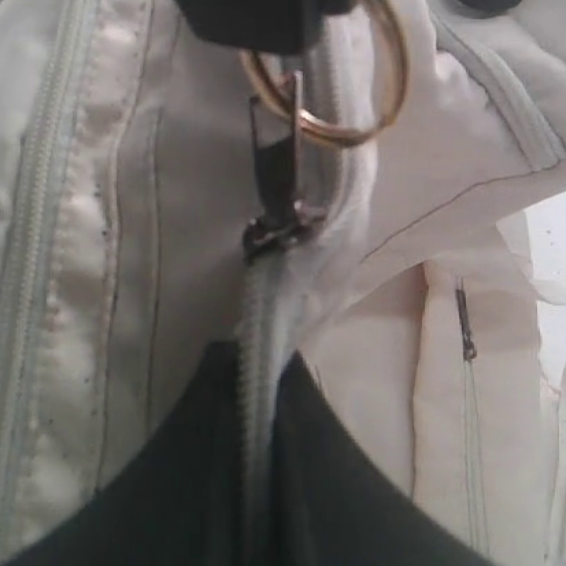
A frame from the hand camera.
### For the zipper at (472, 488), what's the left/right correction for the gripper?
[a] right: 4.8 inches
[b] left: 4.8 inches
[a] right: 4.8 inches

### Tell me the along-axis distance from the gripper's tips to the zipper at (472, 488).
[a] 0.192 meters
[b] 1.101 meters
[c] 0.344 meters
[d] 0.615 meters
[a] 0.192 meters

